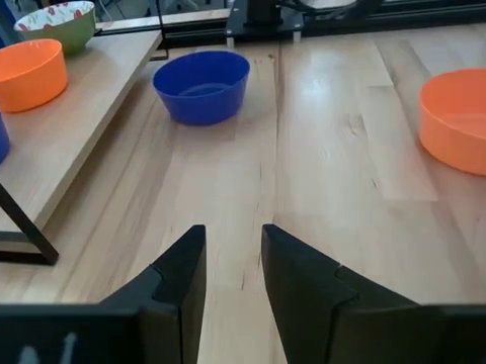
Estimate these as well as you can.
Is the blue bowl at pixel [199, 80] to the gripper's left or to its right? Answer in a sentence.
Compared with the jaws, the blue bowl at pixel [199, 80] is off to the left.
How far forward is the blue bowl at pixel [199, 80], measured from the fingertips along where the gripper points? Answer in a sentence.
The blue bowl at pixel [199, 80] lies ahead of the gripper tips, along the gripper axis, by 37.9 centimetres.
